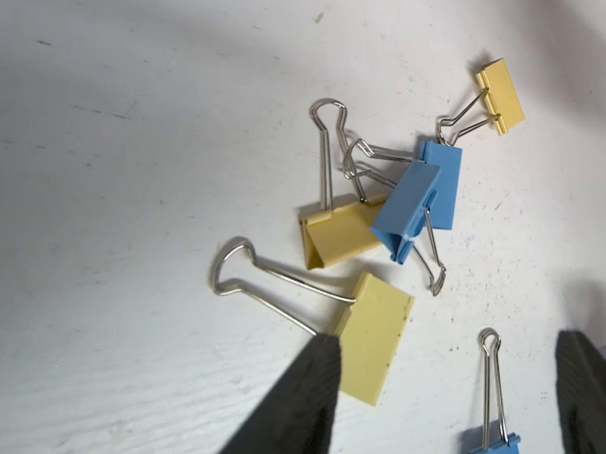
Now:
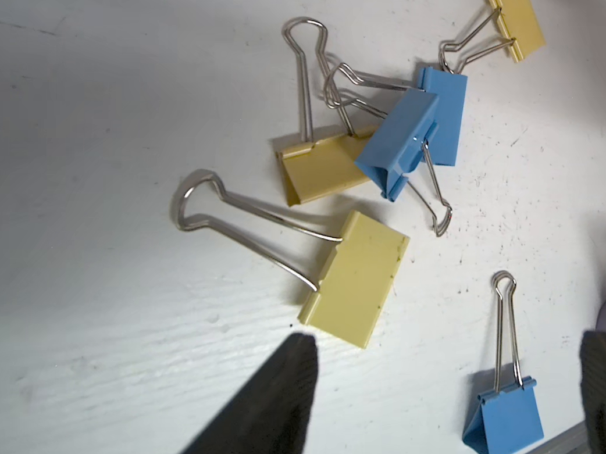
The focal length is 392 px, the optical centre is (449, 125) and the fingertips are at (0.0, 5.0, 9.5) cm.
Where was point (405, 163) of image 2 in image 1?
[412, 228]
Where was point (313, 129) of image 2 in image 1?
[332, 198]
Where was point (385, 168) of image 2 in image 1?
[399, 234]
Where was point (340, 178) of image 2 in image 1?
[356, 243]
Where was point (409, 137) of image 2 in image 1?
[418, 205]
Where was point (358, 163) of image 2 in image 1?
[373, 229]
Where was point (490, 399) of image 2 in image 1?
out of view
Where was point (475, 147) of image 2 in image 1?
[465, 211]
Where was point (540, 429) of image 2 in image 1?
out of view
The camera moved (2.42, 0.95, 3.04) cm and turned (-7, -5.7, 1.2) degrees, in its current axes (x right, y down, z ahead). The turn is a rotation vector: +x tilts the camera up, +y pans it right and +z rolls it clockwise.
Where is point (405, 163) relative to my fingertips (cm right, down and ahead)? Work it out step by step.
In image 1: (412, 228)
Lens distortion: small
With the camera's turn undone = (412, 228) rotated by (7, 5.7, -1.2) degrees = (453, 178)
Disparity in x = 453 - 405 = 48 px
Pixels from centre = 453 - 449 = 4 px
Depth = (focal length * move right - pixels from centre * move ahead) / disparity = (392 * 2.42 - 4 * 3.04) / 48 = (948.64 - 12.16) / 48 = 936.48 / 48 = 19.5 cm
Right of the camera = (x - centre x) * depth / focal length = (405 - 449) * 19.5 / 392 = -2.2 cm
Down from the camera = (y - centre y) * depth / focal length = (163 - 125) * 19.5 / 392 = 1.9 cm
From the fingertips = (right, down, depth) - fingertips = (-2.2, 1.9, 19.5) - (0.0, 5.0, 9.5) = (-2.2, -3.1, 10.0) cm
Between the fingers? no
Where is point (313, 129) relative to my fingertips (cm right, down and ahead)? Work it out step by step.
In image 1: (332, 198)
Lens distortion: small
With the camera's turn undone = (332, 198) rotated by (7, 5.7, -1.2) degrees = (376, 150)
Disparity in x = 376 - 313 = 63 px
Pixels from centre = 376 - 449 = -73 px
Depth = (focal length * move right - pixels from centre * move ahead) / disparity = (392 * 2.42 - (-73) * 3.04) / 63 = (948.64 - (-221.92)) / 63 = 1170.56 / 63 = 18.6 cm
Right of the camera = (x - centre x) * depth / focal length = (313 - 449) * 18.6 / 392 = -6.5 cm
Down from the camera = (y - centre y) * depth / focal length = (129 - 125) * 18.6 / 392 = 0.2 cm
From the fingertips = (right, down, depth) - fingertips = (-6.5, 0.2, 18.6) - (0.0, 5.0, 9.5) = (-6.5, -4.8, 9.1) cm
Between the fingers? no
